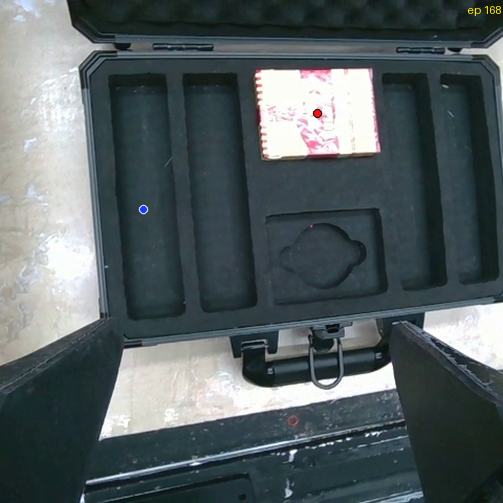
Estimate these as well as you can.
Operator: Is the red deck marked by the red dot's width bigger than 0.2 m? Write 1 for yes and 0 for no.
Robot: 0
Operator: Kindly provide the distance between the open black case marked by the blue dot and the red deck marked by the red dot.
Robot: Around 0.149 m.
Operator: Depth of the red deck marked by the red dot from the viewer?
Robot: Around 0.336 m.
